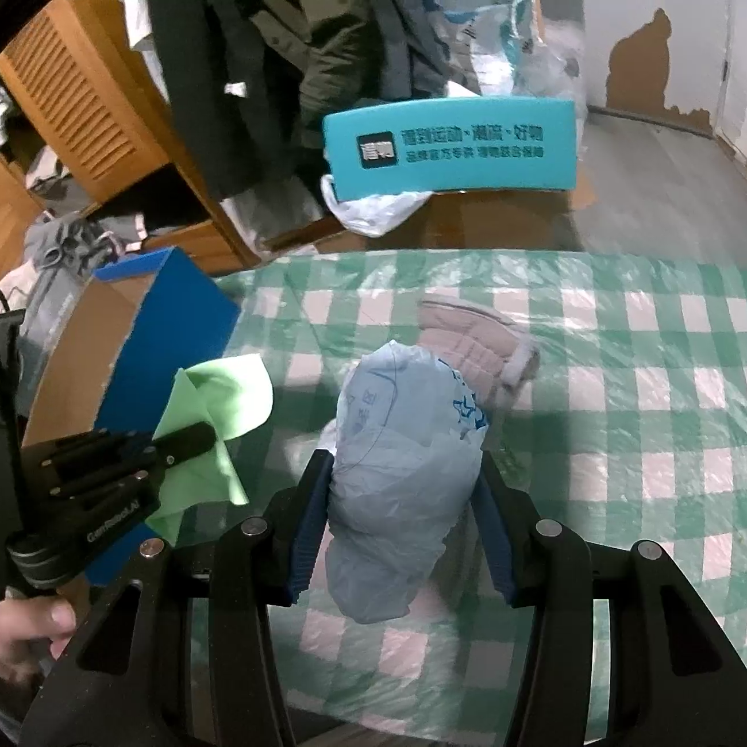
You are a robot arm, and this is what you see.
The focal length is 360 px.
Prompt: need width of the white plastic bag @ (411,426)
[centimeters]
Response: The width of the white plastic bag @ (411,426) is 4 cm.

Prompt: The teal carton @ (478,141) is how far from the camera, in centimeters?
Response: The distance between the lens and the teal carton @ (478,141) is 39 cm.

Prompt: distance camera the white plastic bag @ (411,426)
[centimeters]
Response: From the lens, the white plastic bag @ (411,426) is about 10 cm away.

Prompt: What's the distance from my viewpoint to the green cloth @ (229,392), in centimeters?
Response: Relative to the camera, the green cloth @ (229,392) sits at a depth of 21 cm.

